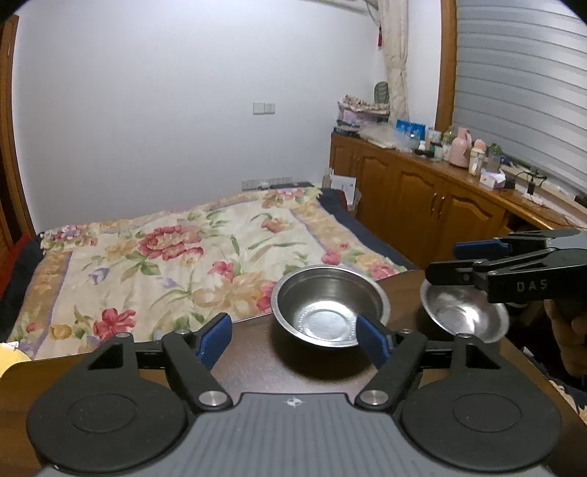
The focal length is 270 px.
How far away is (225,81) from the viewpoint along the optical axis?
1606mm

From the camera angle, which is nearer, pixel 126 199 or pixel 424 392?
pixel 424 392

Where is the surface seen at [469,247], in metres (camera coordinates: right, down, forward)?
(0.169, -0.008, 0.230)

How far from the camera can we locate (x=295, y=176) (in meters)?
2.24

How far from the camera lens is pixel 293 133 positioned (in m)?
2.03

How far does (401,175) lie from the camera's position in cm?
154.0

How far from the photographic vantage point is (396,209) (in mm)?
1654

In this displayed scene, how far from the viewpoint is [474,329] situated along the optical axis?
30.3 cm

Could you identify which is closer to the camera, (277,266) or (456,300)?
(456,300)

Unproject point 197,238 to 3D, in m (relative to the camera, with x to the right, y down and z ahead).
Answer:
(-0.387, -0.069, 1.018)

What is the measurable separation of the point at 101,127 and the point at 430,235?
7.380 ft

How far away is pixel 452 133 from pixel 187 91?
1.79m

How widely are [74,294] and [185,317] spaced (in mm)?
427

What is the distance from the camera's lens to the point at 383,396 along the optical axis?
6.1 centimetres

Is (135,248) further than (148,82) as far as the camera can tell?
No

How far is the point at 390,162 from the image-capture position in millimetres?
1612

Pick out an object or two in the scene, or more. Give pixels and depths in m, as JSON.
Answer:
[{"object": "deep steel bowl", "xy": [330, 305], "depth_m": 0.340}, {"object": "dark wooden table", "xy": [257, 363], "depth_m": 0.271}, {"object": "shallow steel plate", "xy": [462, 312], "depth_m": 0.334}, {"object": "wooden cabinet", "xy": [422, 206], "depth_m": 1.441}, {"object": "floral cover", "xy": [183, 257], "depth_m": 0.898}]

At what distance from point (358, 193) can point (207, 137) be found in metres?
1.21
